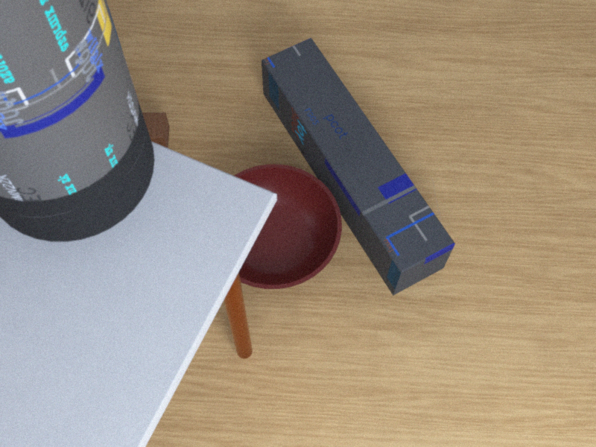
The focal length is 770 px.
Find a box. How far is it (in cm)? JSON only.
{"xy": [355, 167], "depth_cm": 53.9}
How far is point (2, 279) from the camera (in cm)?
32.8
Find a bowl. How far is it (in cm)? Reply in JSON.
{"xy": [291, 229], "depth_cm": 56.5}
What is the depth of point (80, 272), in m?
0.33
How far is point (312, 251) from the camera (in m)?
0.56
